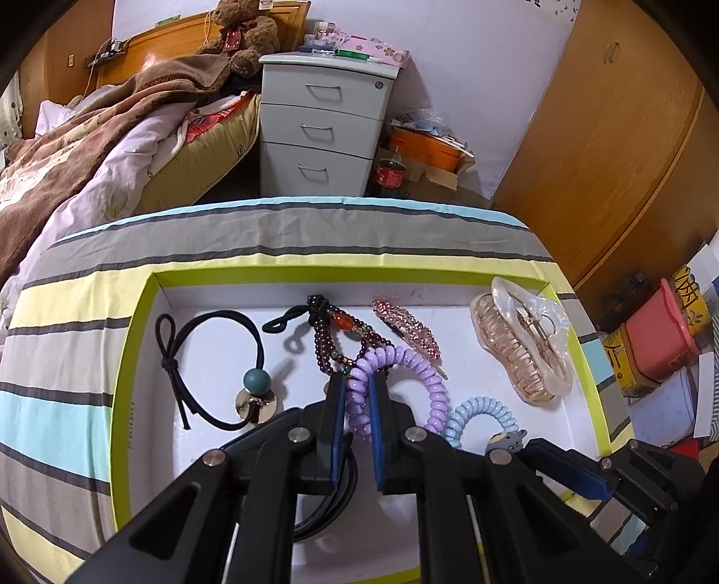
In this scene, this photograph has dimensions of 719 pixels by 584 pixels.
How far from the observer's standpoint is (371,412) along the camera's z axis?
0.095 m

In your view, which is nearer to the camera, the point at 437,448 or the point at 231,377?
the point at 437,448

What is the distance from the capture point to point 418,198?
106.8 centimetres

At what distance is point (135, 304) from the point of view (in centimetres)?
14.0

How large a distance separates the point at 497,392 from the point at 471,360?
0.094ft

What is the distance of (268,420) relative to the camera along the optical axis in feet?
0.364

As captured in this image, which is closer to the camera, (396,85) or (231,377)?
(231,377)

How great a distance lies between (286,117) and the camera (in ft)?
2.245

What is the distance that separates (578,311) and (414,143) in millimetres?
930

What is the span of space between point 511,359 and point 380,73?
0.776m

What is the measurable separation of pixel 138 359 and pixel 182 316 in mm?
43

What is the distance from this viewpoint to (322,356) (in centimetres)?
14.1

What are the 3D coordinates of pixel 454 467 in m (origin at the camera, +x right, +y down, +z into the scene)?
(0.027, 0.043, 0.062)

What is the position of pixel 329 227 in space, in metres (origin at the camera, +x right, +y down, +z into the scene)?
(-0.021, -0.064, 0.211)

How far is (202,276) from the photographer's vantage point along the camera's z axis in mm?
133

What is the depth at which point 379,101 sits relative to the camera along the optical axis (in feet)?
2.025

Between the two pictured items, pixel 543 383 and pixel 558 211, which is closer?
pixel 543 383

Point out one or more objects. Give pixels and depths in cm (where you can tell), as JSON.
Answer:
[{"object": "purple coil hair tie", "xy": [431, 373]}, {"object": "pink rhinestone clip", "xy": [406, 325], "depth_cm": 16.6}, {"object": "red bin", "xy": [660, 332]}, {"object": "blue coil tie", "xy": [478, 415]}, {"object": "dark bead bracelet", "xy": [330, 334]}, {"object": "bed", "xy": [90, 148]}]
